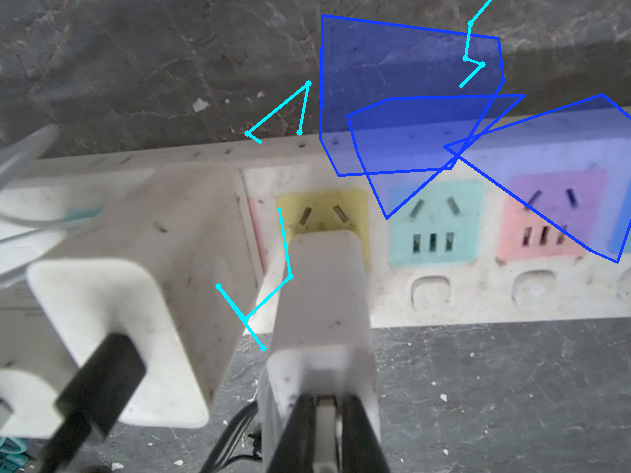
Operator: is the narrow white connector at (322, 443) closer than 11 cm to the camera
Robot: Yes.
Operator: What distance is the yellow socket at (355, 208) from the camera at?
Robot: Roughly 12.5 cm.
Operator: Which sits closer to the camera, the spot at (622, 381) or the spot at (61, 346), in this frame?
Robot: The spot at (61, 346).
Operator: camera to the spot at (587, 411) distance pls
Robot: Roughly 21.6 cm.
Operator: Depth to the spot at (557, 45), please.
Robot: Roughly 11.8 cm.
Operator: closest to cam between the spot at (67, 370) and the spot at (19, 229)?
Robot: The spot at (67, 370).
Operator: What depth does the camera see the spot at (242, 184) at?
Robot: Roughly 12.3 cm.
